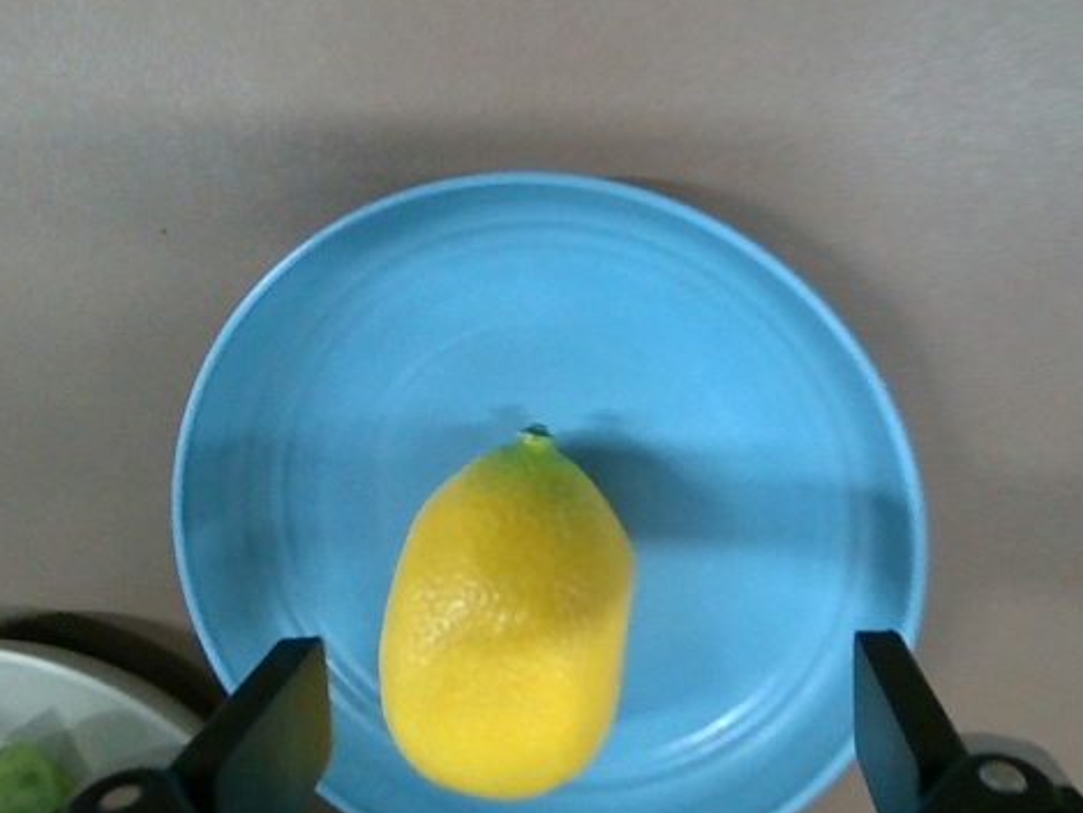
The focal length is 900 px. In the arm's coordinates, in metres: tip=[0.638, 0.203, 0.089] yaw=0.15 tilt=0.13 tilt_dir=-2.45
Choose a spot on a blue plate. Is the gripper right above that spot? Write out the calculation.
Blue plate: at (465, 310)
Where the gripper would land: (644, 479)
Offset right in the image ≈ -0.047 m
Offset up in the image ≈ 0.048 m
Image right, in the arm's axes = (cos(yaw), sin(yaw)) = (cos(0.15), sin(0.15)) = (0.989, 0.149)
Image up, in the arm's axes = (-sin(yaw), cos(yaw)) = (-0.149, 0.989)
Move = offset right × image right + offset up × image up = -0.047 × (0.989, 0.149) + 0.048 × (-0.149, 0.989) = (-0.054, 0.040) m
Goal = tip + move = (0.638, 0.203) + (-0.054, 0.040) = (0.584, 0.243) m
Distance to move = √((-0.054)² + 0.040²) = 0.067 m
Lined up (within 0.02 m)? 0.067 ≥ 0.02, so no
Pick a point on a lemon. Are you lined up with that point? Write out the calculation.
Lemon: at (511, 592)
Where the gripper would land: (644, 479)
Offset right in the image ≈ -0.024 m
Offset up in the image ≈ -0.007 m
Image right, in the arm's axes = (cos(yaw), sin(yaw)) = (cos(0.15), sin(0.15)) = (0.989, 0.149)
Image up, in the arm's axes = (-sin(yaw), cos(yaw)) = (-0.149, 0.989)
Move = offset right × image right + offset up × image up = -0.024 × (0.989, 0.149) + (-0.007) × (-0.149, 0.989) = (-0.023, -0.010) m
Goal = tip + move = (0.638, 0.203) + (-0.023, -0.010) = (0.615, 0.193) m
Distance to move = √((-0.023)² + (-0.010)²) = 0.025 m
Lined up (within 0.02 m)? 0.025 ≥ 0.02, so no
